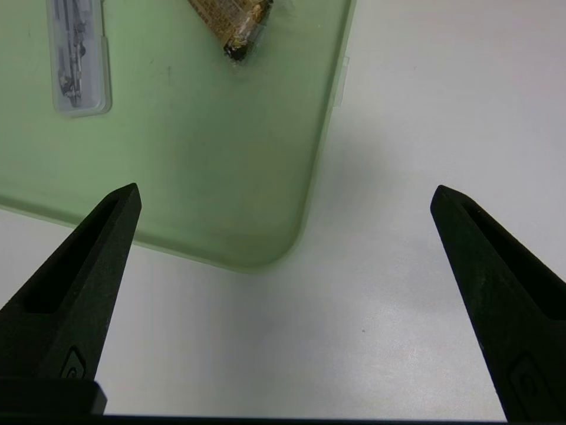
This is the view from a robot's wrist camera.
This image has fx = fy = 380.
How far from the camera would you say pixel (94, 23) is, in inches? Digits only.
9.8
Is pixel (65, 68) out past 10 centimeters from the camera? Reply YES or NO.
YES.
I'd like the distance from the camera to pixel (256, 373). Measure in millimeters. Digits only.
241
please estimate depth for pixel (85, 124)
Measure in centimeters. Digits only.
25.4
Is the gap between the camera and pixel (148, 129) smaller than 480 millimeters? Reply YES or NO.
YES.
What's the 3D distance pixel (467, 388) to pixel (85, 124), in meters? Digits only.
0.293
